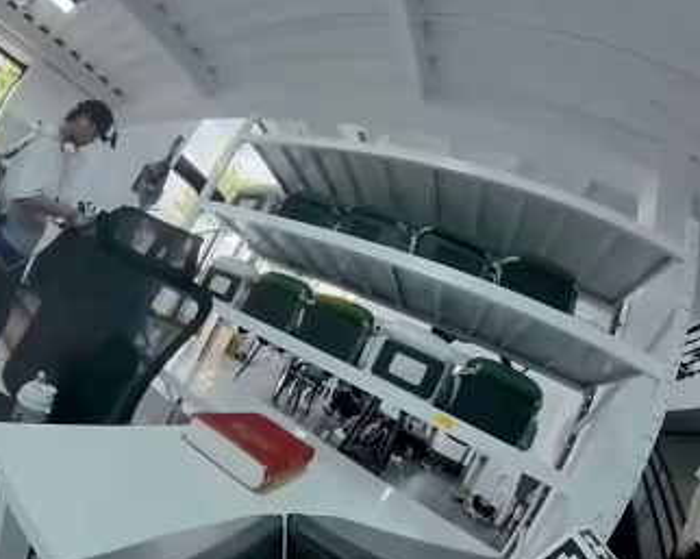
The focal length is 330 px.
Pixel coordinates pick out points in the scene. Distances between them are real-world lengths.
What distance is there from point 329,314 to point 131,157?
4.575 meters

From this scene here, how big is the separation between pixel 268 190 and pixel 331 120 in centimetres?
118.1

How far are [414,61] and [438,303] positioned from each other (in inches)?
59.19

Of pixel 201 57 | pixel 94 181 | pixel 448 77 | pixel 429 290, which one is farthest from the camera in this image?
pixel 94 181

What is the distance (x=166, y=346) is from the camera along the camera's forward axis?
83.8cm

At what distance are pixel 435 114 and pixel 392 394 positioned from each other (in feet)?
6.469

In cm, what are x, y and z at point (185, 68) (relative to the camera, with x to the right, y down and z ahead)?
(-139.1, -201.8, 265.7)

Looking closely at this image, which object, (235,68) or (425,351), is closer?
(425,351)

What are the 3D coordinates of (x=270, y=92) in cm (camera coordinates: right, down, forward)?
(-63.5, -167.4, 277.4)

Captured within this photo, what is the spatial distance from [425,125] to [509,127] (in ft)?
1.788

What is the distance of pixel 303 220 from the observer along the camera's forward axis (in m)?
1.571

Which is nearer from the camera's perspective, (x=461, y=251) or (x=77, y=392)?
(x=77, y=392)

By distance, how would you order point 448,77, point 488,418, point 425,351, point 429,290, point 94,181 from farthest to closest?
point 94,181
point 448,77
point 429,290
point 425,351
point 488,418

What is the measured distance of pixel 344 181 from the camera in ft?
5.913

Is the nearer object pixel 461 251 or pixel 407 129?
pixel 461 251

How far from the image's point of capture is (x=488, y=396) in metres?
1.077

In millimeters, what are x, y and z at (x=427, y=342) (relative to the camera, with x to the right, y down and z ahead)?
(290, 227, 1216)

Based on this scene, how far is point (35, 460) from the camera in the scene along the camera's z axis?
22.3cm

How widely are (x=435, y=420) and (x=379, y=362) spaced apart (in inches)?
12.91

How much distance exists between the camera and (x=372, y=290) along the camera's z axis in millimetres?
1760

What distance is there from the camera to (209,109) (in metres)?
3.128

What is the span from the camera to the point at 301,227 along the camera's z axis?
1.372m

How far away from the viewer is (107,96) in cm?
353.8
